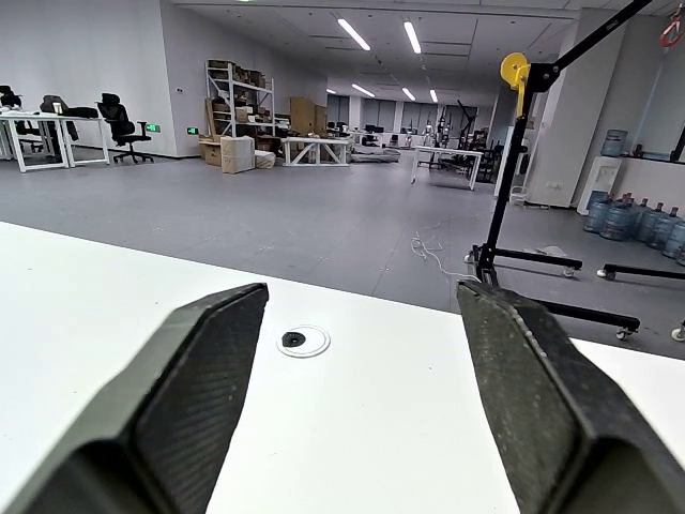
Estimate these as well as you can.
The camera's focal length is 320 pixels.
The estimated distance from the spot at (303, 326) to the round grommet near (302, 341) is 3.2 centimeters.
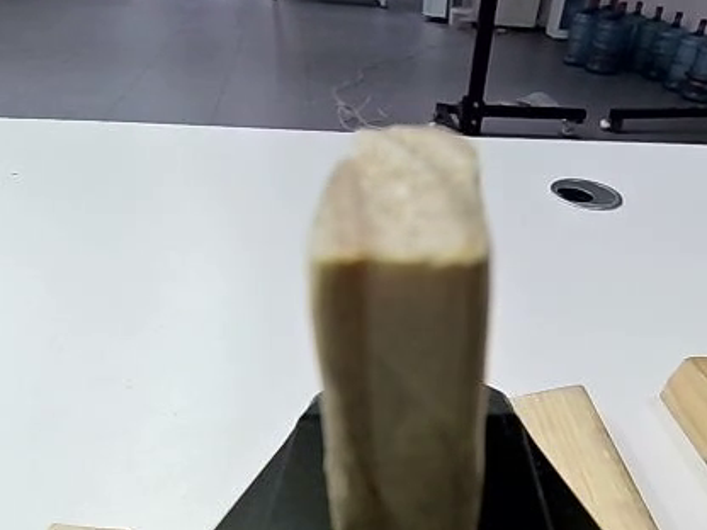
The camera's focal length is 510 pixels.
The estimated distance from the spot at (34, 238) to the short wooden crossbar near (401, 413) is 34.3 centimeters.
